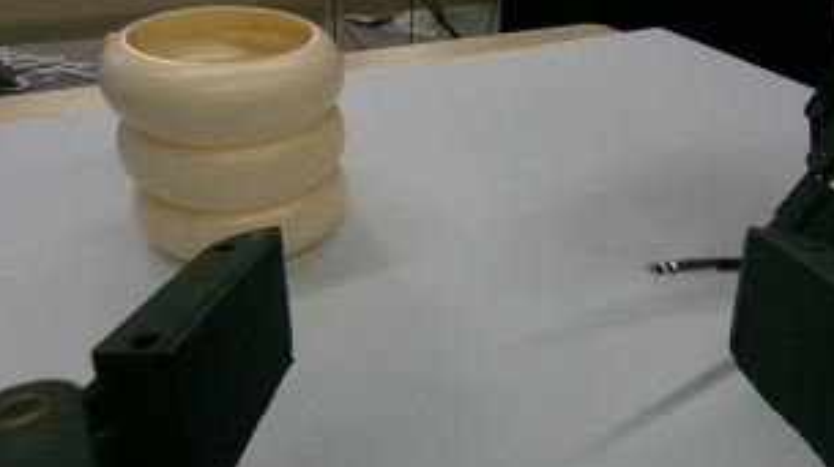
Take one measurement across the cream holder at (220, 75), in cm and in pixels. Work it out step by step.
Physical span ≈ 9.4 cm
Edge pixels: (120, 134), (344, 128)
Apparent span = √((344 - 120)² + (134 - 128)²) = 224 px
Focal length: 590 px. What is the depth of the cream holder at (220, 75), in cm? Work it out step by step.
Distance = focal length · physical span / apparent span = 590 · 9.4 / 224 = 24.8 cm
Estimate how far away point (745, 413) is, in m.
0.233
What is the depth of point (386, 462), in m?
0.200
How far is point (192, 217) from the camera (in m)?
0.256
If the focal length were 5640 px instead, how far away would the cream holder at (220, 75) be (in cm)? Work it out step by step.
Distance = focal length · physical span / apparent span = 5640 · 9.4 / 224 = 236.7 cm
